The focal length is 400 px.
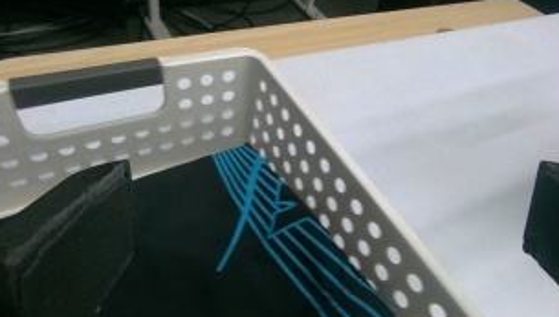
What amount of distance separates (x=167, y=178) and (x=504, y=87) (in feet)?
1.25

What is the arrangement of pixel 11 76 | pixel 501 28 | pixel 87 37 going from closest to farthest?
1. pixel 11 76
2. pixel 501 28
3. pixel 87 37

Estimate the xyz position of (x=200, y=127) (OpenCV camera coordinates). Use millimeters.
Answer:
(-55, -22, 280)

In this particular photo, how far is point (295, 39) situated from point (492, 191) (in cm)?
28.3

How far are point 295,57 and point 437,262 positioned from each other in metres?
0.30

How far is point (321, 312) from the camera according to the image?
0.641ft

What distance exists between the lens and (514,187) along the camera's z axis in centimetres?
32.6

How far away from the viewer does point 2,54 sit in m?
1.40

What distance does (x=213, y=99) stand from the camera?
0.27 metres

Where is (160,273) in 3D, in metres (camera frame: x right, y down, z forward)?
(-0.064, 0.062, 0.217)

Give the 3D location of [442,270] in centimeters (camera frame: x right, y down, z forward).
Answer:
(6.8, 4.7, 16.4)

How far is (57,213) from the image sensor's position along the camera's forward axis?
0.07m

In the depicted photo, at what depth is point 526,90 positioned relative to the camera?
1.425 feet

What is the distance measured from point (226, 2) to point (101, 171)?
75.93 inches

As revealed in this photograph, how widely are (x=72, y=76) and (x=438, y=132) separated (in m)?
0.30

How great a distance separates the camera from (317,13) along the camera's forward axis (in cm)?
186.8

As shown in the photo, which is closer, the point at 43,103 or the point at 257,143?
the point at 43,103

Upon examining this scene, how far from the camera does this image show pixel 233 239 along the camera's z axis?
0.23m

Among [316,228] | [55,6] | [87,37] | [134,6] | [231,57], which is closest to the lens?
[316,228]

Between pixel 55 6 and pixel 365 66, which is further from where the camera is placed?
pixel 55 6

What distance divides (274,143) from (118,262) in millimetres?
185

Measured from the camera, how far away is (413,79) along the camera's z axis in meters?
0.42

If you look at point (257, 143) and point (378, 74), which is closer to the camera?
point (257, 143)
